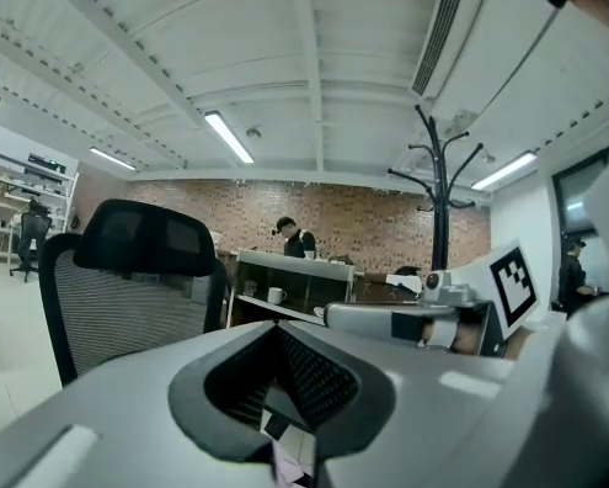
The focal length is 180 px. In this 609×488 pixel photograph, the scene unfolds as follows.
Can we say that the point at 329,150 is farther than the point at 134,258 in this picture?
Yes

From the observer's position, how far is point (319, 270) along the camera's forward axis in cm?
95.7

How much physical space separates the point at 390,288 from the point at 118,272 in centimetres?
99.3

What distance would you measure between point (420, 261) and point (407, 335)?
3.413m

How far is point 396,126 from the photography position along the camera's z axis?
2.099 meters

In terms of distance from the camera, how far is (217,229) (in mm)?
3346

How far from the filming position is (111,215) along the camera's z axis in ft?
0.896

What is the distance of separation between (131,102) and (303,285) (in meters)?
3.411

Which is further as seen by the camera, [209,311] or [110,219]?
[209,311]

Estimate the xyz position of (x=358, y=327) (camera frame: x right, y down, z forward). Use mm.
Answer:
(45, 67, 145)

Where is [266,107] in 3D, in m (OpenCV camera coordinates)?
(-0.445, -1.740, 2.002)

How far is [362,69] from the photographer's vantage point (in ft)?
4.458

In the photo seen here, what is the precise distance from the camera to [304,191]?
3246 millimetres

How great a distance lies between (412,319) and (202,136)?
11.876ft

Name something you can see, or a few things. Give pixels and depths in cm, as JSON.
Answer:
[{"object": "black coat rack", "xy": [439, 189], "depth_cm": 60.3}]

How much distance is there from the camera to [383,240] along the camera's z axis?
3054 mm

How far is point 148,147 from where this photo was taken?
2.615m

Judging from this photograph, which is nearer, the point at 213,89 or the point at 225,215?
the point at 213,89
